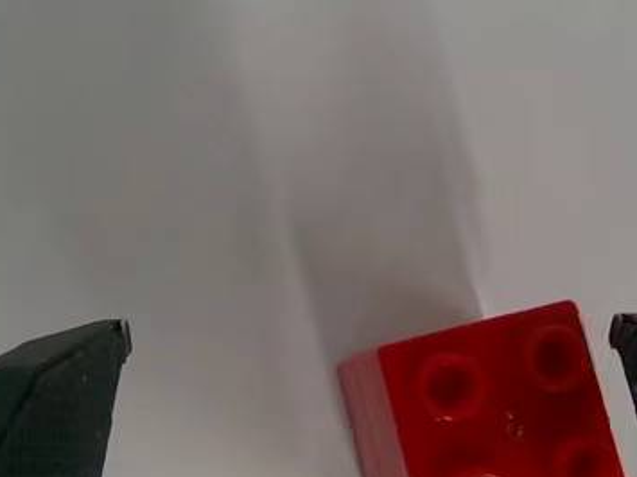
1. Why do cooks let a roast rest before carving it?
Resting helps the meat hold on to its juices when it is sliced.
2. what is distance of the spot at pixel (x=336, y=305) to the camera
Around 131mm.
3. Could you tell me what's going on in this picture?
A shiny red block with round, hollow-topped studs sits near the lower right, casting a soft shadow across a plain pale surface. Dark gripper fingers poke in at the left and right edges. The rest of the view is empty.
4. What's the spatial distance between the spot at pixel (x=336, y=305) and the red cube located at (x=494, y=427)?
Just about 41mm.
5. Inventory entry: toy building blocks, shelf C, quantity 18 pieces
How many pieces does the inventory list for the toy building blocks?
The inventory lists 18 pieces.
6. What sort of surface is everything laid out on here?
A plain, whitish-grey surface
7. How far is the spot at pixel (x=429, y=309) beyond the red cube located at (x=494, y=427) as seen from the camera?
Close to 35mm.
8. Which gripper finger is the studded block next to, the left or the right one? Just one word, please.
Right
